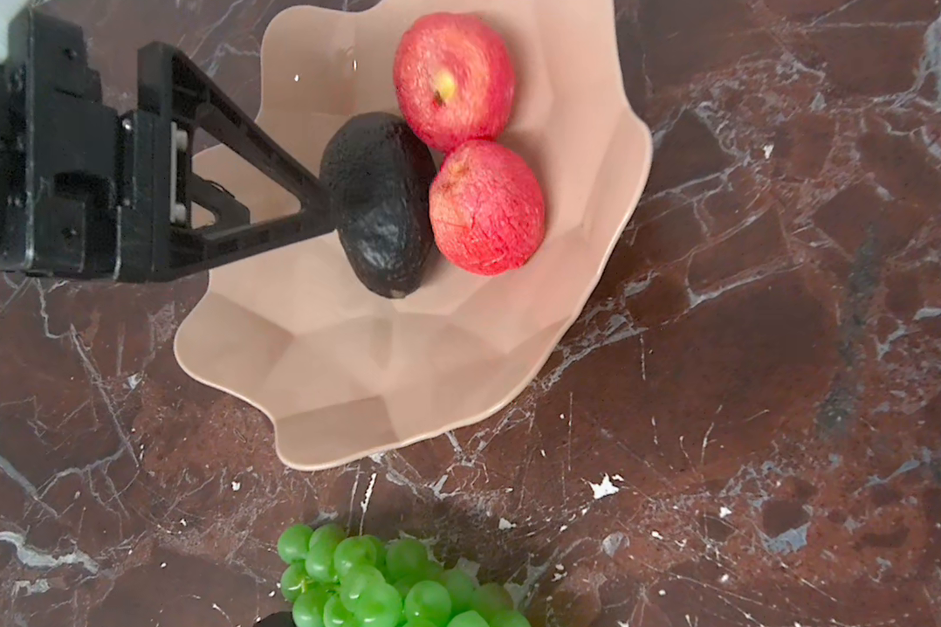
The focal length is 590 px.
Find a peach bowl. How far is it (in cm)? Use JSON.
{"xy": [366, 372], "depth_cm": 30.5}
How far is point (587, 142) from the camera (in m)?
0.276
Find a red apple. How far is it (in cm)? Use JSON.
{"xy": [453, 70], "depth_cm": 27.0}
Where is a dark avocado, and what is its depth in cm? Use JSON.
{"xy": [377, 161], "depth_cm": 29.0}
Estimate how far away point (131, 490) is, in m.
0.378
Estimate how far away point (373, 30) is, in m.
0.327
